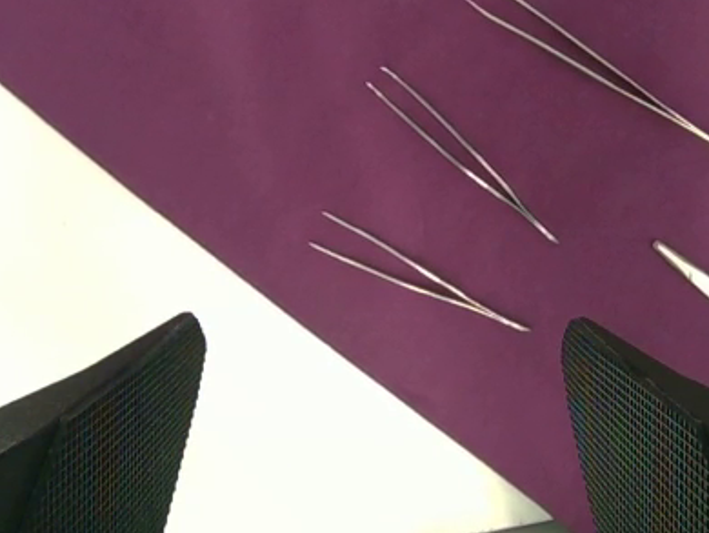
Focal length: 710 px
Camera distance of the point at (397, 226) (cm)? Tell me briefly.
The point at (397, 226) is at a depth of 30.3 cm.
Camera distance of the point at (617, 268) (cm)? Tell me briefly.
The point at (617, 268) is at a depth of 29.4 cm.
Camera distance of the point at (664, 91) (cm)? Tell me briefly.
The point at (664, 91) is at a depth of 27.0 cm.
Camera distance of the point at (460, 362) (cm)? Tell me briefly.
The point at (460, 362) is at a depth of 31.8 cm.
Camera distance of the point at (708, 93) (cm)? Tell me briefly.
The point at (708, 93) is at a depth of 26.7 cm.
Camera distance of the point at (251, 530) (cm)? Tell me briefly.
The point at (251, 530) is at a depth of 36.6 cm.
